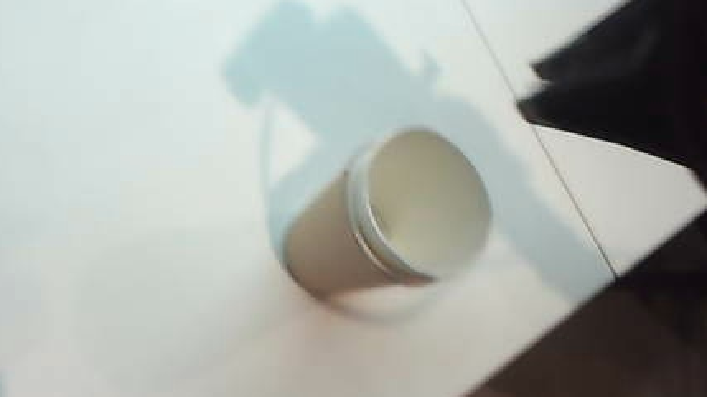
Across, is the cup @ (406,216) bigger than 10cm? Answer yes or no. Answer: no
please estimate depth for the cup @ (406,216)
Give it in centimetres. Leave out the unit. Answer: 40.9
